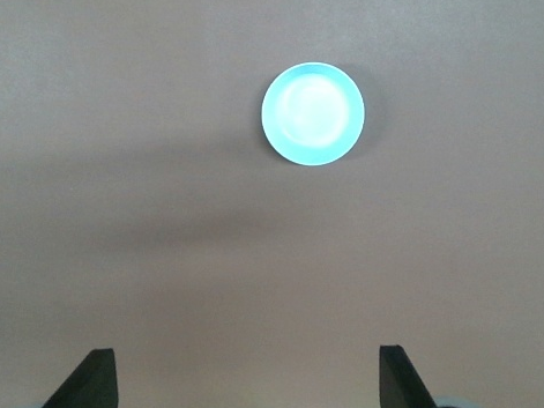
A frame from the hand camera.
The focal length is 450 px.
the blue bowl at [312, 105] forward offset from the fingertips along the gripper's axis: 41.0 centimeters
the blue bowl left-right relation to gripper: right
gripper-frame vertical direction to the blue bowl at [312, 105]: up
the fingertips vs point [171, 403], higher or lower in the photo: higher
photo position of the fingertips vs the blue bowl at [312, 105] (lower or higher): lower
